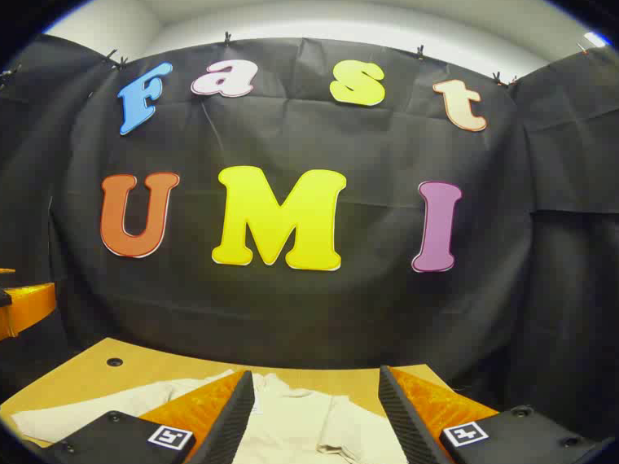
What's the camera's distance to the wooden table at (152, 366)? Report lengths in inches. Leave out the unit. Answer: 21.6
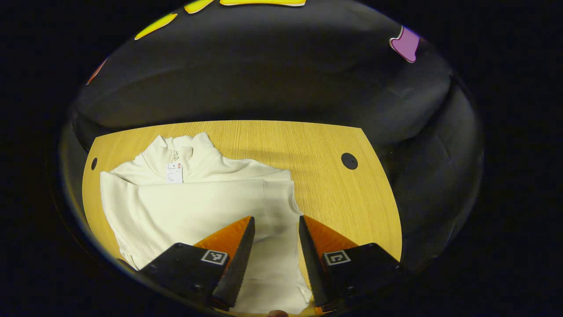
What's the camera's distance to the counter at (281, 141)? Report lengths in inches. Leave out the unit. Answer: 14.3
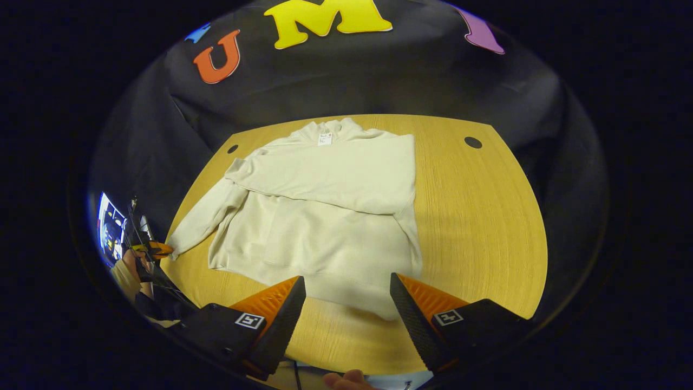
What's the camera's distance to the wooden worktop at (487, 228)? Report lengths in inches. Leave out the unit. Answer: 9.7
